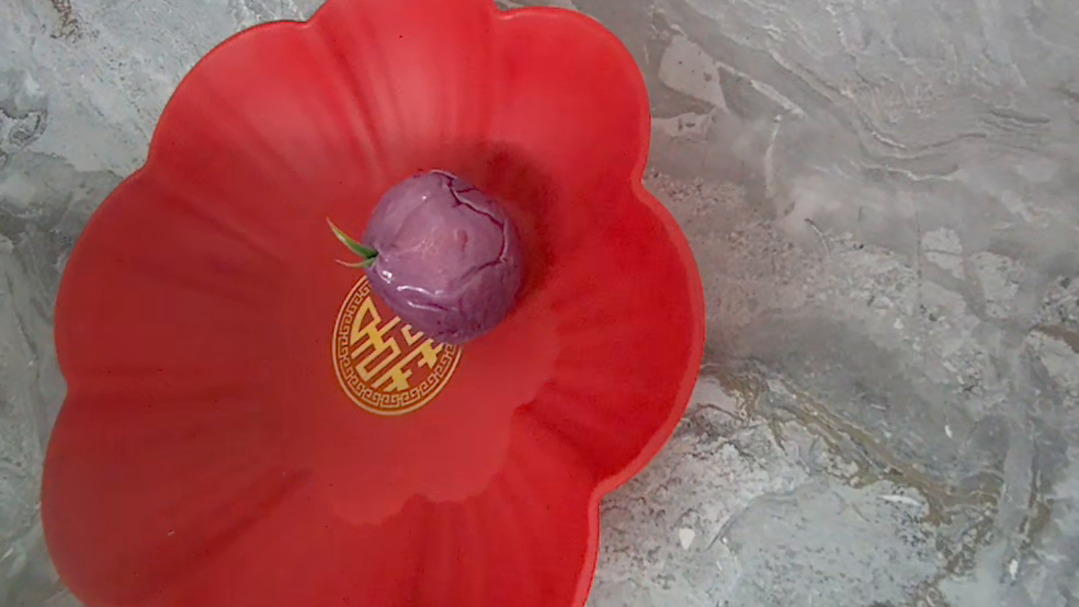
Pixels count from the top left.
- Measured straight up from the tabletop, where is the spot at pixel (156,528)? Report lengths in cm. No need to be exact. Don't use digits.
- four centimetres
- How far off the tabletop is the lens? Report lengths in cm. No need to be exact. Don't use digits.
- twenty-six centimetres
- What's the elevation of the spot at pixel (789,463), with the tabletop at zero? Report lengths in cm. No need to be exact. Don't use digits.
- zero centimetres
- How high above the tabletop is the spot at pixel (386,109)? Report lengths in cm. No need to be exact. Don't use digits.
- two centimetres
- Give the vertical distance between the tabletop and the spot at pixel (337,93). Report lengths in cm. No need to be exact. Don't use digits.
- three centimetres
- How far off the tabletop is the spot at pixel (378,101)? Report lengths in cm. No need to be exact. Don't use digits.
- two centimetres
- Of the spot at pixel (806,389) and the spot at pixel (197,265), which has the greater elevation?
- the spot at pixel (197,265)
